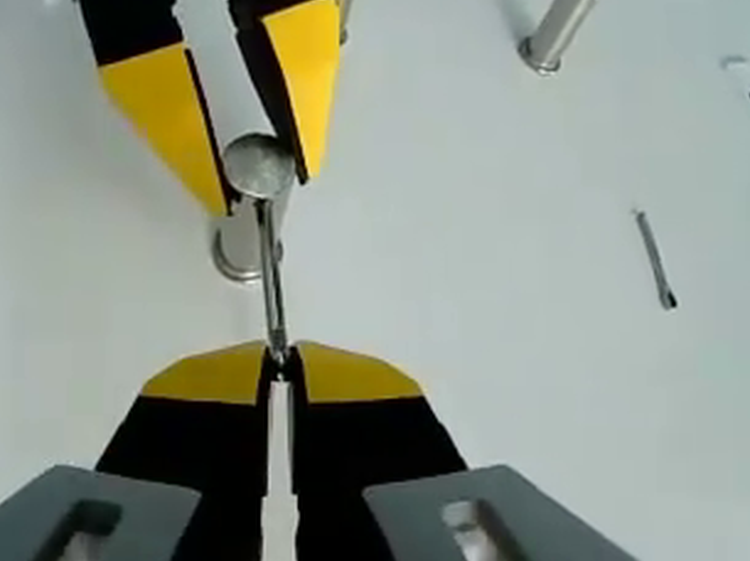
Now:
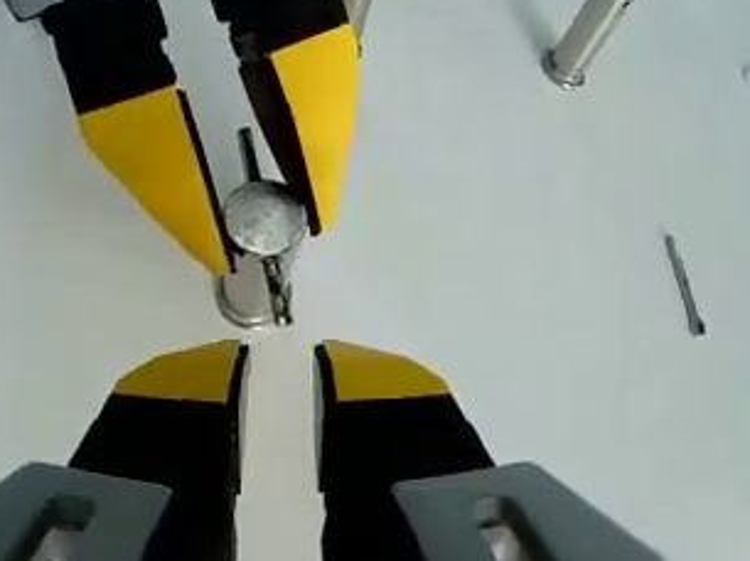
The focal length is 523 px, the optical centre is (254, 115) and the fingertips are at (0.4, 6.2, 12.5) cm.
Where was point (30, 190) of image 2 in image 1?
[43, 150]
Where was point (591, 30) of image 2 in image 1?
[564, 18]
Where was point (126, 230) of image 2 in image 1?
[133, 184]
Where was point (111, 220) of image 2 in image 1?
[120, 175]
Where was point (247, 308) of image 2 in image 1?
[241, 264]
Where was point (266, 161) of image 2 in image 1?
[260, 116]
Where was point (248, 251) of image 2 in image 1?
[244, 194]
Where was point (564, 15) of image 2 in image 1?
[541, 5]
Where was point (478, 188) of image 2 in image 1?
[455, 161]
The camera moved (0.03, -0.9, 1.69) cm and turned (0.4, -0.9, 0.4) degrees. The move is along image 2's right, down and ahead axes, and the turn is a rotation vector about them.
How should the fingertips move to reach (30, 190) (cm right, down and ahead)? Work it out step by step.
In image 1: (43, 150)
Lens distortion: too large to triangulate
Estimated depth ≈ 18.9 cm
Right of the camera ≈ -8.7 cm
Down from the camera ≈ 2.9 cm
From the fingertips = (right, down, depth) - fingertips = (-8.7, 2.9, 18.9) - (0.4, 6.2, 12.5) = (-9.1, -3.3, 6.4) cm
Between the fingers? no
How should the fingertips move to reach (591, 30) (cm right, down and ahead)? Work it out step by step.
In image 1: (564, 18)
Lens distortion: too large to triangulate
Estimated depth ≈ 21.0 cm
Right of the camera ≈ 16.1 cm
Down from the camera ≈ -4.0 cm
From the fingertips = (right, down, depth) - fingertips = (16.1, -4.0, 21.0) - (0.4, 6.2, 12.5) = (15.7, -10.2, 8.5) cm
Between the fingers? no
